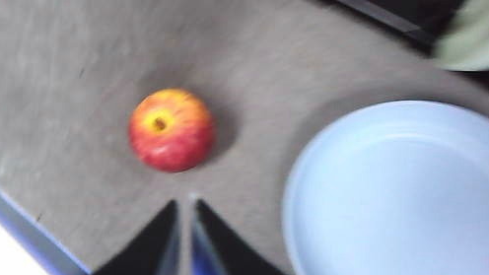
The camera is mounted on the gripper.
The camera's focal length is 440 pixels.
Q1. If the robot turned its wrist camera as little as possible so that the blue plate at (x=397, y=205) just slipped out of view, would it turn right or left?
A1. Left.

Q2. Relative to the blue plate at (x=397, y=205), is the camera's pointing error a rightward one?
A2. No.

